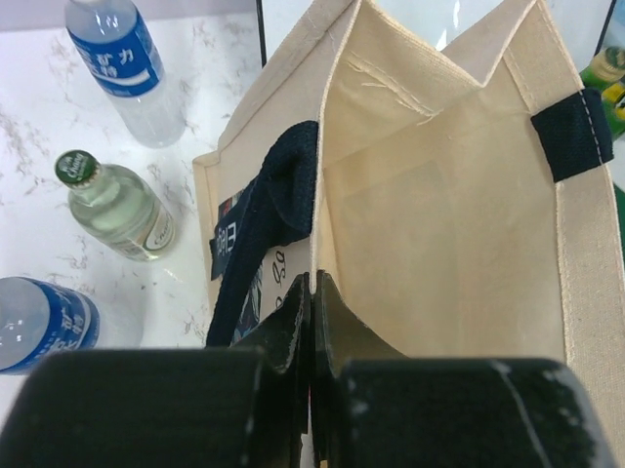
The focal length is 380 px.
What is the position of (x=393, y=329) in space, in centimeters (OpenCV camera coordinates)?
(5.7, 7.2, 29.3)

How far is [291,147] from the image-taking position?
135mm

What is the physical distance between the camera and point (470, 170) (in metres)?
0.240

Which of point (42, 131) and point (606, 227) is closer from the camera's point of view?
point (606, 227)

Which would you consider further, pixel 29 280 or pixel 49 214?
pixel 49 214

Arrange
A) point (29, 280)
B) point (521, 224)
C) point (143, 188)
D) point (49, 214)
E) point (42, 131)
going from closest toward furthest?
point (521, 224), point (29, 280), point (143, 188), point (49, 214), point (42, 131)

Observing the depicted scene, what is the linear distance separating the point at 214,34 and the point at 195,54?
4.2 centimetres

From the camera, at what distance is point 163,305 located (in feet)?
1.333

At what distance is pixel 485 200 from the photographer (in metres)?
0.238

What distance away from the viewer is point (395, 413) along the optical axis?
0.031m

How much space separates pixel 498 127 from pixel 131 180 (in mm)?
280

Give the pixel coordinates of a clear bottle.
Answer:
(118,207)

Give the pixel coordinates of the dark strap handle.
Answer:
[278,209]

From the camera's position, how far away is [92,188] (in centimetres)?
28.0

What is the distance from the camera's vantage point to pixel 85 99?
1.567 ft

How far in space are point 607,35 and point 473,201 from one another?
413 millimetres

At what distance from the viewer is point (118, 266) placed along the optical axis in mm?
416

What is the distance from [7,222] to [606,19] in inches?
28.95

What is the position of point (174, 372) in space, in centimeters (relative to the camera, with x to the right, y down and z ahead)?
(-1.3, 1.2, 3.4)
